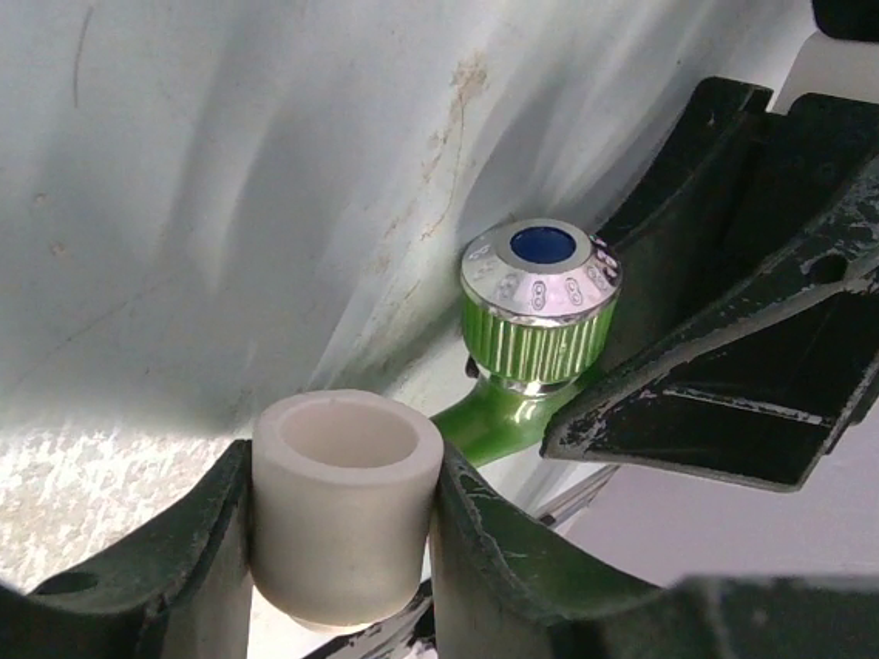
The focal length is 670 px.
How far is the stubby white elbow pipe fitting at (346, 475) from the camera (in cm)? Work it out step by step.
Real size ≈ 4.4 cm
Opposite edges: (344, 630), (348, 391)
Apparent size = √((348 - 344)² + (630 - 391)²) = 239 px
Distance from the camera = focal length × real size / apparent size = 670 × 4.4 / 239 = 12.3 cm
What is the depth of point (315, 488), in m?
0.105
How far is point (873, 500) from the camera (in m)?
0.648
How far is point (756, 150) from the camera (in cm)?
20.5
